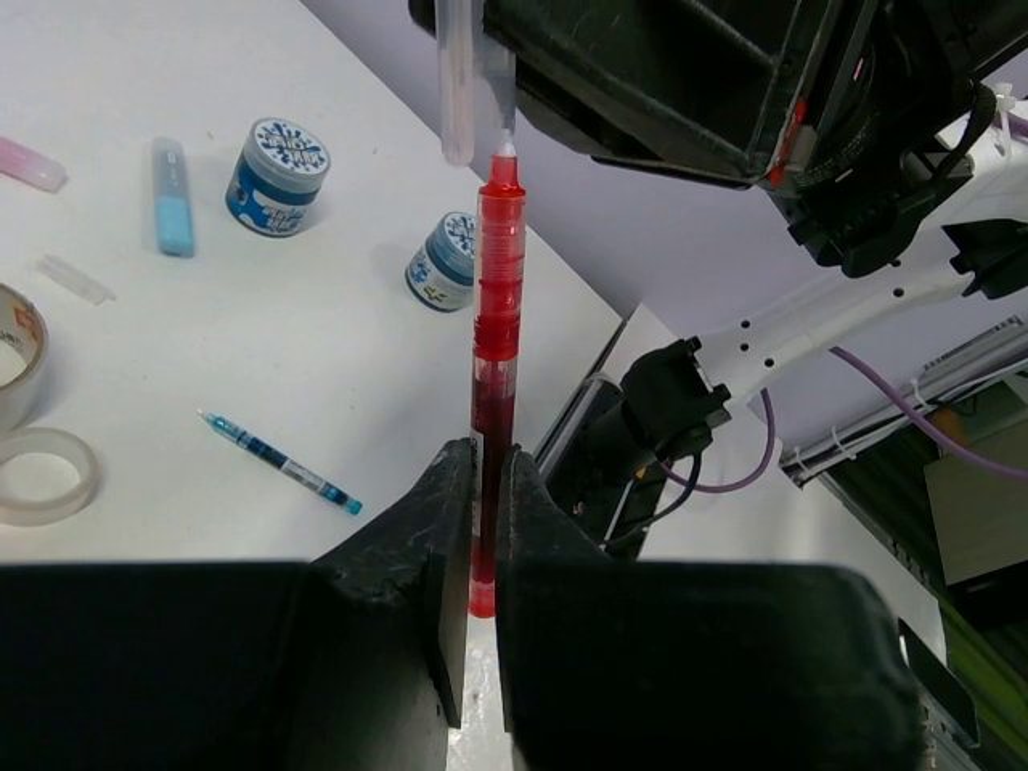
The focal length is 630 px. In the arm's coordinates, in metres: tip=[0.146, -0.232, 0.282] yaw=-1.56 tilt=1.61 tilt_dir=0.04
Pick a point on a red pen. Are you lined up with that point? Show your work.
Red pen: at (490, 371)
Where the gripper would land if it went straight down: (488, 461)
Gap right in the picture ≈ -0.015 m
Gap up in the picture ≈ 0.002 m
Picture right, in the arm's axes = (cos(yaw), sin(yaw)) = (cos(-1.56), sin(-1.56)) = (0.011, -1.000)
Picture up, in the arm's axes = (-sin(yaw), cos(yaw)) = (1.000, 0.011)
Move = gap right * picture right + gap up * picture up = -0.015 * (0.011, -1.000) + 0.002 * (1.000, 0.011) = (0.002, 0.015) m
Goal = tip + move = (0.146, -0.232) + (0.002, 0.015) = (0.148, -0.217) m
Length of the move = sqrt(0.002^2 + 0.015^2) = 0.015 m
Lined up (within 0.02 m)? 0.015 < 0.02, so yes
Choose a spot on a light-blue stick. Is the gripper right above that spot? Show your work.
Light-blue stick: at (171, 216)
Where the gripper would land if it went straight down: (488, 461)
Gap right in the picture ≈ -0.130 m
Gap up in the picture ≈ 0.309 m
Picture right, in the arm's axes = (cos(yaw), sin(yaw)) = (cos(-1.56), sin(-1.56)) = (0.011, -1.000)
Picture up, in the arm's axes = (-sin(yaw), cos(yaw)) = (1.000, 0.011)
Move = gap right * picture right + gap up * picture up = -0.130 * (0.011, -1.000) + 0.309 * (1.000, 0.011) = (0.308, 0.133) m
Goal = tip + move = (0.146, -0.232) + (0.308, 0.133) = (0.454, -0.099) m
Length of the move = sqrt(0.308^2 + 0.133^2) = 0.335 m
Lined up (within 0.02 m)? 0.335 >= 0.02, so no
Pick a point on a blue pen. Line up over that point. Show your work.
Blue pen: at (281, 463)
Where the gripper would land if it went straight down: (488, 461)
Gap right in the picture ≈ 0.002 m
Gap up in the picture ≈ 0.155 m
Picture right, in the arm's axes = (cos(yaw), sin(yaw)) = (cos(-1.56), sin(-1.56)) = (0.011, -1.000)
Picture up, in the arm's axes = (-sin(yaw), cos(yaw)) = (1.000, 0.011)
Move = gap right * picture right + gap up * picture up = 0.002 * (0.011, -1.000) + 0.155 * (1.000, 0.011) = (0.155, 0.000) m
Goal = tip + move = (0.146, -0.232) + (0.155, 0.000) = (0.301, -0.232) m
Length of the move = sqrt(0.155^2 + 0.000^2) = 0.155 m
Lined up already (within 0.02 m)? 0.155 >= 0.02, so no
